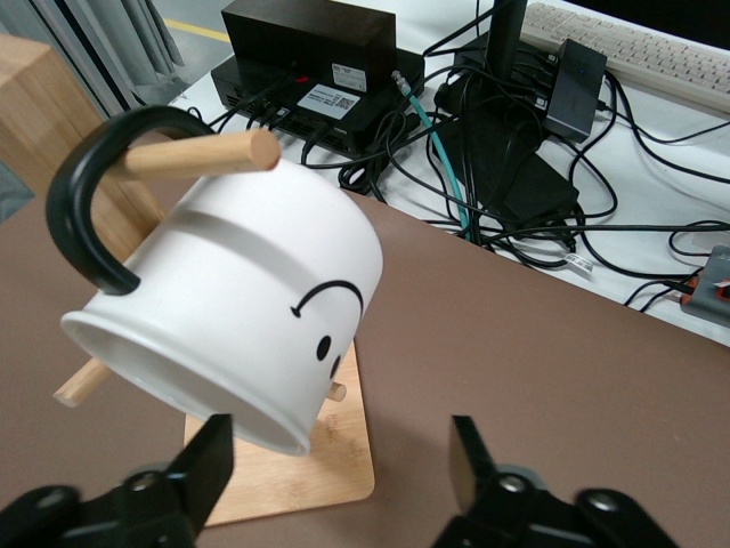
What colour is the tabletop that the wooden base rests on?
Brown
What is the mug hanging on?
A wooden peg
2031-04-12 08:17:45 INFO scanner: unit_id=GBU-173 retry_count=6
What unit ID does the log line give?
The unit ID is GBU-173.
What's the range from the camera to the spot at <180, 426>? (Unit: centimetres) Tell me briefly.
40.3 centimetres from the camera.
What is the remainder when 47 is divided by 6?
The remainder is 5.
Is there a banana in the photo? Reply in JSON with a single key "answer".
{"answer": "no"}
